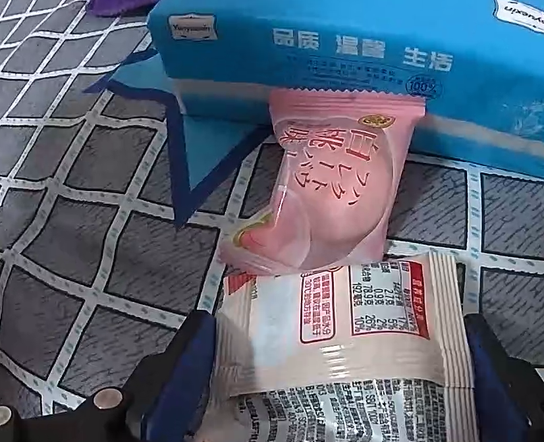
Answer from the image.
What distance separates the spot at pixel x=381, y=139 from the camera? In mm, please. About 121mm
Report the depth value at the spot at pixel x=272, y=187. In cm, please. About 14.7cm
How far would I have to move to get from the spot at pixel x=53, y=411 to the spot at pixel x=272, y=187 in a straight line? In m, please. About 0.111m
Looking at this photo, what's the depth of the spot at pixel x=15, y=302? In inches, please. About 5.2in
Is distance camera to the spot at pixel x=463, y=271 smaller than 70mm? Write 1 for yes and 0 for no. 0
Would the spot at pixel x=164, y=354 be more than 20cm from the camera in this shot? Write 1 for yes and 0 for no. 0
